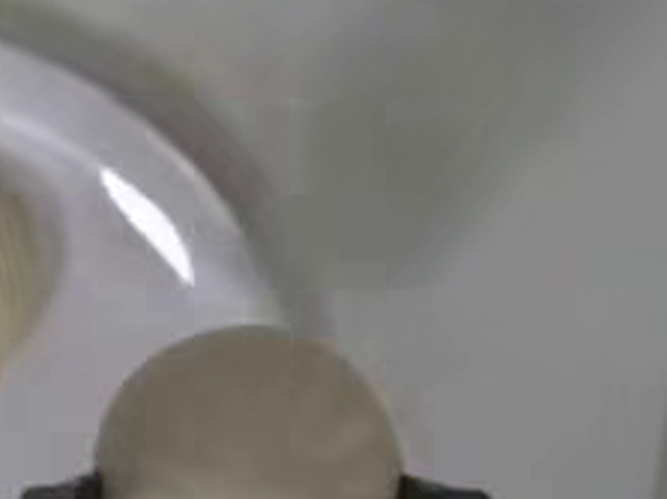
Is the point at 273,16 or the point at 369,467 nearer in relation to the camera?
the point at 369,467

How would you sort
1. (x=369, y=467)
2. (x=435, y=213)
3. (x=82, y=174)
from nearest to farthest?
(x=369, y=467) < (x=82, y=174) < (x=435, y=213)

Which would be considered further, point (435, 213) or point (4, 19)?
point (435, 213)

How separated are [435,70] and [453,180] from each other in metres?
0.050

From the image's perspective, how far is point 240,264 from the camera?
1.361ft

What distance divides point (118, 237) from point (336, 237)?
10.0cm

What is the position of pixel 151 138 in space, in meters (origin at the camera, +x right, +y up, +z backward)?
(-0.076, 0.046, -0.399)

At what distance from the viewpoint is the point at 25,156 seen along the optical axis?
36.2 centimetres

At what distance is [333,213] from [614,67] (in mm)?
157

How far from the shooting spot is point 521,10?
1.534 ft

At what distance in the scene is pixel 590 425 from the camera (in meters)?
0.470

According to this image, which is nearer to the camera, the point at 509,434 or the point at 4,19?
the point at 4,19

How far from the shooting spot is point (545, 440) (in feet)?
1.518

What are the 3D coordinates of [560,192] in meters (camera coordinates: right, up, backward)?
(0.103, 0.026, -0.471)

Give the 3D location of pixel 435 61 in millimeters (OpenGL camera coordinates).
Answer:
(44, 85, -452)

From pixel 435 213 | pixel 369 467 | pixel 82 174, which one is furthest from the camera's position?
pixel 435 213

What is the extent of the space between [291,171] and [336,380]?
8.20 inches

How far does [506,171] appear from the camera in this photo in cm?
46.2

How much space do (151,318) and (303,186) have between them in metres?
0.091

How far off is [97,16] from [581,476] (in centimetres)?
30.0

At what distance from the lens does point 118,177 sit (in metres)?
0.385

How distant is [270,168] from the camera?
1.390ft

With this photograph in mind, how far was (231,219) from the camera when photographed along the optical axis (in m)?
0.416
